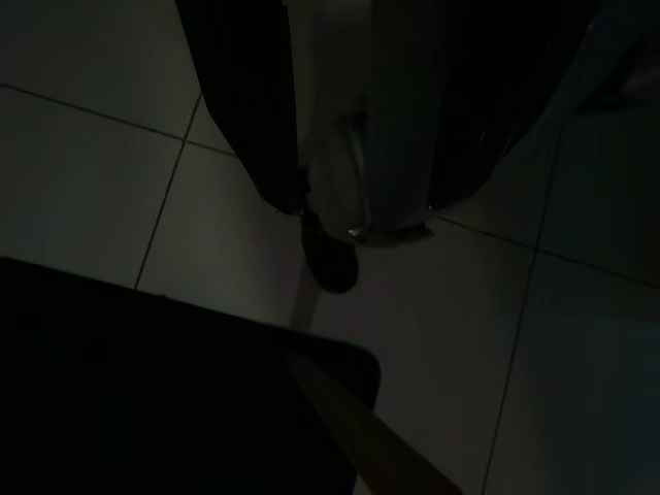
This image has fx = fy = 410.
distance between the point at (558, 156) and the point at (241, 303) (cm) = 56.1
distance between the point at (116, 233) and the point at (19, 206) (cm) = 14.3
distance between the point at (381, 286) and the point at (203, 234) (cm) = 27.8
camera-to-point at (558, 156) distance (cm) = 66.8
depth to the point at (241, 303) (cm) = 60.7
